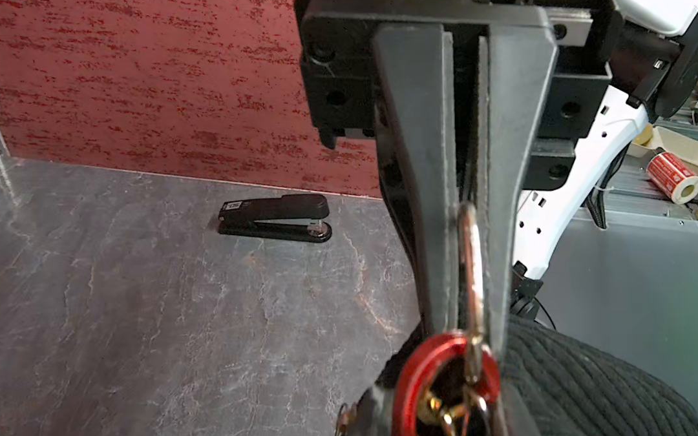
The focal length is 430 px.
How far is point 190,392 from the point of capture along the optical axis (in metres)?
0.508

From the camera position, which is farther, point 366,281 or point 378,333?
point 366,281

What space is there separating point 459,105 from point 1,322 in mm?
606

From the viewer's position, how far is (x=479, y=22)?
109 millimetres

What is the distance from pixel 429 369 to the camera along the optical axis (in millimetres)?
89

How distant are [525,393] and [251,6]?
2.113ft

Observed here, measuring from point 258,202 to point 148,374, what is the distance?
0.226m

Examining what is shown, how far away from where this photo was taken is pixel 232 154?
31.38 inches

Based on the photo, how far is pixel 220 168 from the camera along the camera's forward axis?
2.686 feet

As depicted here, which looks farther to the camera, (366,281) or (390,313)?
(366,281)

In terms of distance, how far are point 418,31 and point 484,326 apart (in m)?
0.070

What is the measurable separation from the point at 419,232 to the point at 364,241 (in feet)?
1.854

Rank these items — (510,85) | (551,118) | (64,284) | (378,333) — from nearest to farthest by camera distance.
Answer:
(510,85), (551,118), (378,333), (64,284)

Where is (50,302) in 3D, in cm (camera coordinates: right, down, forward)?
(-32.2, 8.2, 58.4)

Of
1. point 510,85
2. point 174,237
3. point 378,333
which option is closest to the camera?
point 510,85

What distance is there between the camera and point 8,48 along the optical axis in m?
0.731

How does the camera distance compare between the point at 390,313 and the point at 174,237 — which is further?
the point at 174,237

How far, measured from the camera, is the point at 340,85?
0.140 metres

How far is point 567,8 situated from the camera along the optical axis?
0.390 ft

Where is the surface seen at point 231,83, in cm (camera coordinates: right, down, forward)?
(-17.7, -20.0, 71.4)

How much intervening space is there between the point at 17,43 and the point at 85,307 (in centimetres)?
40.5

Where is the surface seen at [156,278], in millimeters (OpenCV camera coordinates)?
(-227, 64, 612)

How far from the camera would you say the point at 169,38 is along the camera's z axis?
683 millimetres
